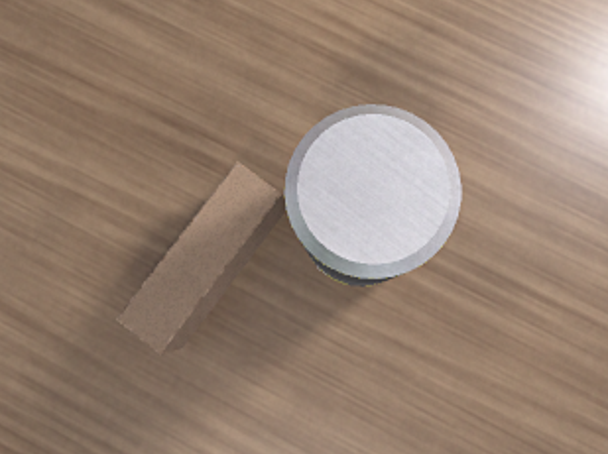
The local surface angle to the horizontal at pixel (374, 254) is 3 degrees.
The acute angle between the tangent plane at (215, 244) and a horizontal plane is 0 degrees.
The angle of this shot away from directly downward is 6 degrees.
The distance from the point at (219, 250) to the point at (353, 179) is 4 inches.
